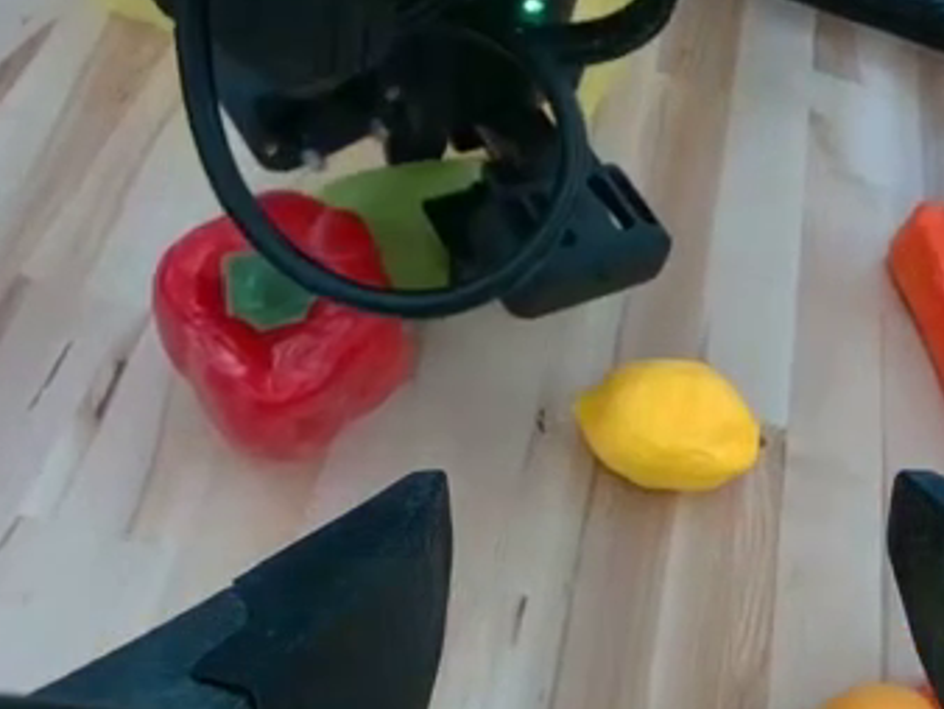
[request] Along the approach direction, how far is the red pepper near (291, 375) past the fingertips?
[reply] Approximately 15.5cm.
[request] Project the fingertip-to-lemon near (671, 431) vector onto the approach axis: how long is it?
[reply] Approximately 19.9cm.
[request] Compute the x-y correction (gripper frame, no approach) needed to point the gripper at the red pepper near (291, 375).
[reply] Left 9.9cm and down 4.0cm.
